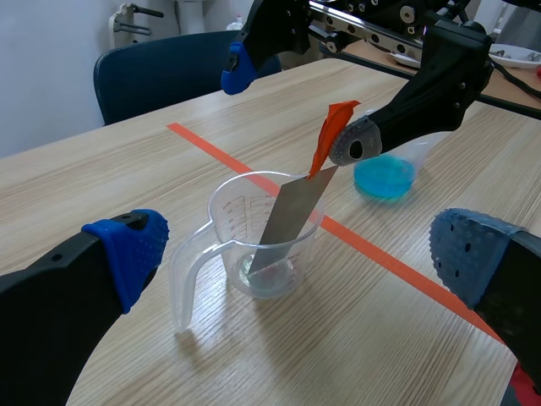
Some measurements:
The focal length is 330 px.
How far off is the dark blue chair @ <161, 73> from whoever took this picture in cm?
65.5 centimetres
quick check: pixel <332, 57> or pixel <7, 96> closer to cam?
pixel <332, 57>
Pixel <524, 265> — depth in cm?
7.6 centimetres
Give me the depth of pixel <13, 73>. (in cm)
138.9 centimetres
Give the 3D distance separating the dark blue chair @ <161, 73> and pixel <461, 355>. (in cm)
66.5 centimetres
At what distance from the camera does pixel <404, 12> appear in cm?
18.7 centimetres
From the camera, how far is pixel <509, 95> in cm?
71.0 centimetres
